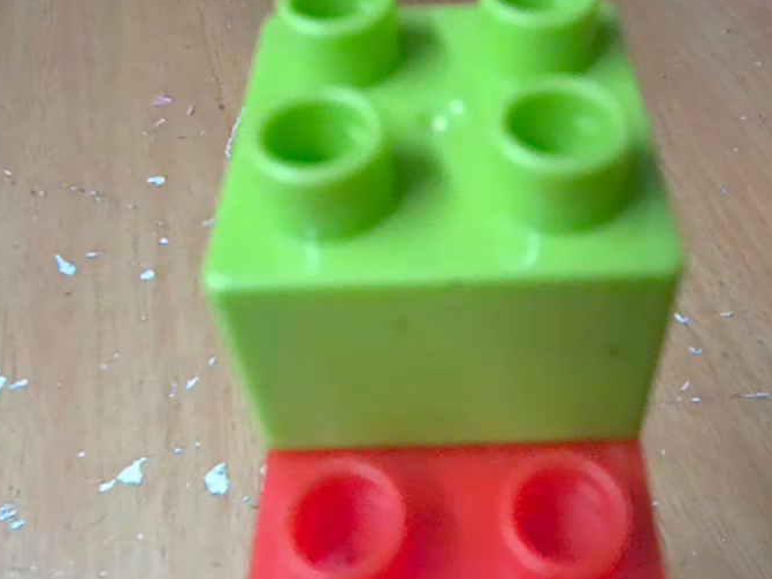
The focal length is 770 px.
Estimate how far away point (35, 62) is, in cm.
35.1
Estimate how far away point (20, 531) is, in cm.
21.2
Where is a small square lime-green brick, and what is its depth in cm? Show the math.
Location: (444, 259)
Edge pixels: (219, 208), (665, 194)
Size in pixels = √((665 − 219)² + (208 − 194)²) = 446 px
True size ≈ 3.3 cm
Depth = focal length × true size ÷ size in pixels = 770 × 3.3 ÷ 446 = 5.7 cm
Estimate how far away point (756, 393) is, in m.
0.222
